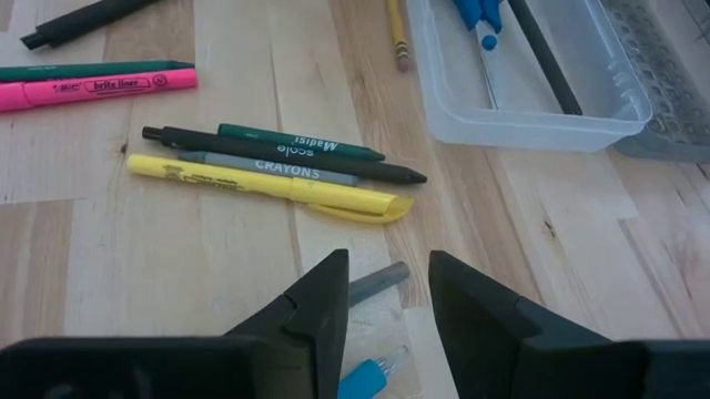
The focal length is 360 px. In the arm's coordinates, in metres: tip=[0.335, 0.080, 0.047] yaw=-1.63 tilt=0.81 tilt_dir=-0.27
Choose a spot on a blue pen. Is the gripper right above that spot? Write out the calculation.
Blue pen: pixel (372, 371)
Spot straight below the gripper: (349, 299)
Error right in the picture ≈ 0.008 m
Error up in the picture ≈ -0.031 m
Picture right, in the arm's axes = (cos(yaw), sin(yaw)) = (cos(-1.63), sin(-1.63)) = (-0.059, -0.998)
Picture up, in the arm's axes = (-sin(yaw), cos(yaw)) = (0.998, -0.059)
Move = error right * picture right + error up * picture up = 0.008 * (-0.059, -0.998) + (-0.031) * (0.998, -0.059) = (-0.031, -0.006) m
Target = tip + move = (0.335, 0.080) + (-0.031, -0.006) = (0.304, 0.074) m
Distance to move = sqrt((-0.031)^2 + (-0.006)^2) = 0.032 m
Lined up (within 0.02 m)? 0.032 >= 0.02, so no
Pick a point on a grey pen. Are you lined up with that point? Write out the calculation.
Grey pen: pixel (377, 282)
Spot straight below the gripper: (349, 299)
Error right in the picture ≈ 0.013 m
Error up in the picture ≈ 0.009 m
Picture right, in the arm's axes = (cos(yaw), sin(yaw)) = (cos(-1.63), sin(-1.63)) = (-0.059, -0.998)
Picture up, in the arm's axes = (-sin(yaw), cos(yaw)) = (0.998, -0.059)
Move = error right * picture right + error up * picture up = 0.013 * (-0.059, -0.998) + 0.009 * (0.998, -0.059) = (0.008, -0.014) m
Target = tip + move = (0.335, 0.080) + (0.008, -0.014) = (0.343, 0.066) m
Distance to move = sqrt(0.008^2 + (-0.014)^2) = 0.016 m
Lined up (within 0.02 m)? 0.016 < 0.02, so yes
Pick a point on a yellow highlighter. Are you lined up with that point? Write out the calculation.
Yellow highlighter: pixel (267, 183)
Spot straight below the gripper: (349, 299)
Error right in the picture ≈ -0.042 m
Error up in the picture ≈ 0.052 m
Picture right, in the arm's axes = (cos(yaw), sin(yaw)) = (cos(-1.63), sin(-1.63)) = (-0.059, -0.998)
Picture up, in the arm's axes = (-sin(yaw), cos(yaw)) = (0.998, -0.059)
Move = error right * picture right + error up * picture up = -0.042 * (-0.059, -0.998) + 0.052 * (0.998, -0.059) = (0.054, 0.039) m
Target = tip + move = (0.335, 0.080) + (0.054, 0.039) = (0.389, 0.119) m
Distance to move = sqrt(0.054^2 + 0.039^2) = 0.067 m
Lined up (within 0.02 m)? 0.067 >= 0.02, so no
